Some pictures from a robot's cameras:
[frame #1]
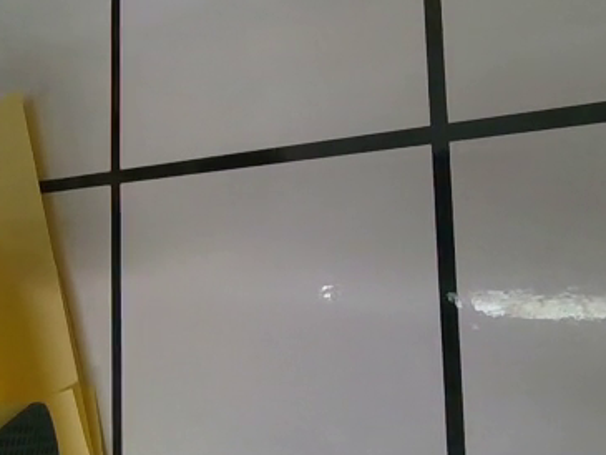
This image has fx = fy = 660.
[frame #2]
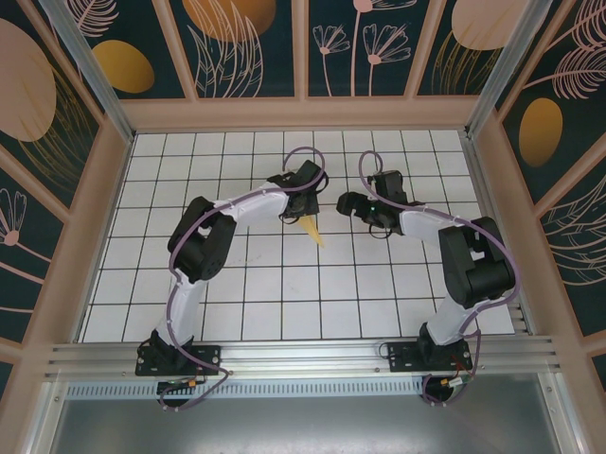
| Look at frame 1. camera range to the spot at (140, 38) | 189 millimetres |
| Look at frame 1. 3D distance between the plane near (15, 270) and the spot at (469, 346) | 150 millimetres |
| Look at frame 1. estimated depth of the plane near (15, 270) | 214 millimetres |
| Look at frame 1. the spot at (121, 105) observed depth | 192 millimetres |
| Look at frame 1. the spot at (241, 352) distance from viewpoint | 166 millimetres |
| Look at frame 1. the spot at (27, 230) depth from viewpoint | 212 millimetres |
